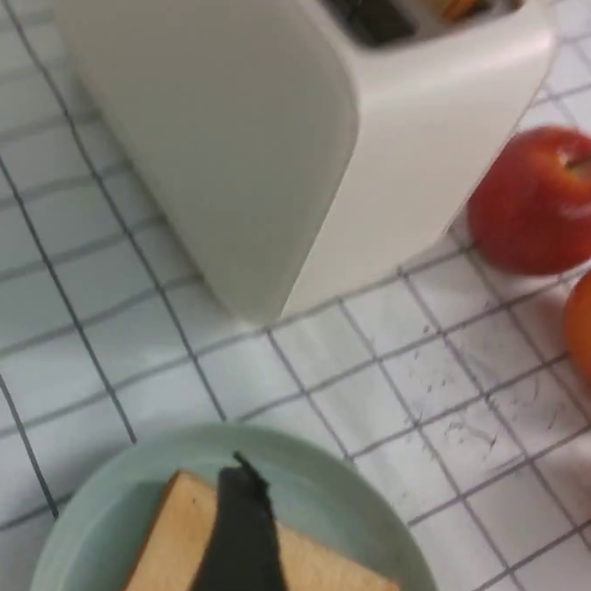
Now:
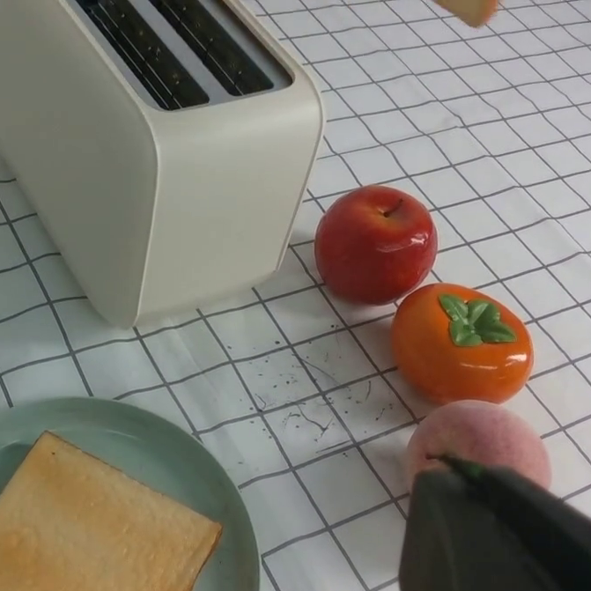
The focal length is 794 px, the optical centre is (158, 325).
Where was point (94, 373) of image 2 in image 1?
[221, 383]
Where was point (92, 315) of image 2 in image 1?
[210, 304]
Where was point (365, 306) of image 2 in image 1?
[524, 277]
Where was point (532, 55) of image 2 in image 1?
out of view
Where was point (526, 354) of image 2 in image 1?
out of view
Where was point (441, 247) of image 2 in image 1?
out of view
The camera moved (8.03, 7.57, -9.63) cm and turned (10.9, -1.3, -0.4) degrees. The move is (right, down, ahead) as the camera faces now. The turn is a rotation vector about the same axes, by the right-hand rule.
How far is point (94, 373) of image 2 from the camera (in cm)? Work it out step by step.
Same point in image 1: (221, 383)
Lens distortion: small
With the camera's turn undone = (221, 383) rotated by (-10.9, 1.3, 0.4) degrees = (241, 540)
Parallax in y = 540 - 373 = 167 px
Pixels from centre = 540 - 325 = 215 px
Depth = (focal length · move down - pixels from centre · move ahead) / parallax = (794 · 7.57 - 215 · (-9.63)) / 167 = (6010.58 - (-2070.45)) / 167 = 8081.03 / 167 = 48.4 cm
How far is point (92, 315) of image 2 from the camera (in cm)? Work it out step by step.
Same point in image 1: (210, 304)
Lens distortion: small
With the camera's turn undone = (210, 304) rotated by (-10.9, 1.3, 0.4) degrees = (229, 457)
Parallax in y = 457 - 315 = 142 px
Pixels from centre = 457 - 325 = 132 px
Depth = (focal length · move down - pixels from centre · move ahead) / parallax = (794 · 7.57 - 132 · (-9.63)) / 142 = (6010.58 - (-1271.16)) / 142 = 7281.74 / 142 = 51.3 cm
